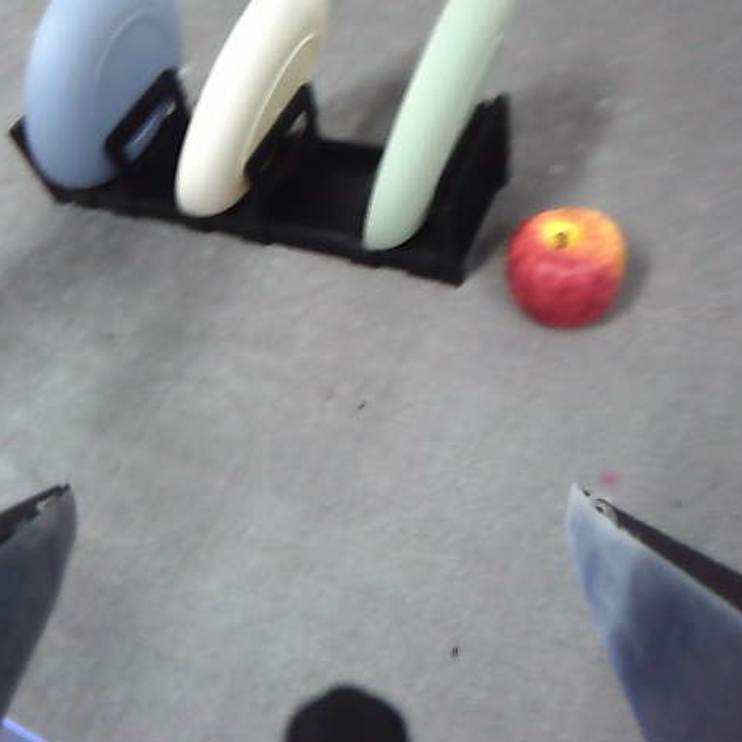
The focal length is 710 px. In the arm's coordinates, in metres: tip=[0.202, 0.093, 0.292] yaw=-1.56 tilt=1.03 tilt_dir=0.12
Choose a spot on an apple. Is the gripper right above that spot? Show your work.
Apple: pixel (568, 250)
Where the gripper would land: below the image
Offset right in the image ≈ 0.104 m
Offset up in the image ≈ 0.259 m
Image right, in the arm's axes = (cos(yaw), sin(yaw)) = (cos(-1.56), sin(-1.56)) = (0.011, -1.000)
Image up, in the arm's axes = (-sin(yaw), cos(yaw)) = (1.000, 0.011)
Move = offset right * image right + offset up * image up = 0.104 * (0.011, -1.000) + 0.259 * (1.000, 0.011) = (0.260, -0.101) m
Target = tip + move = (0.202, 0.093) + (0.260, -0.101) = (0.462, -0.008) m
Length of the move = sqrt(0.260^2 + (-0.101)^2) = 0.279 m
Lined up (within 0.02 m)? 0.279 >= 0.02, so no
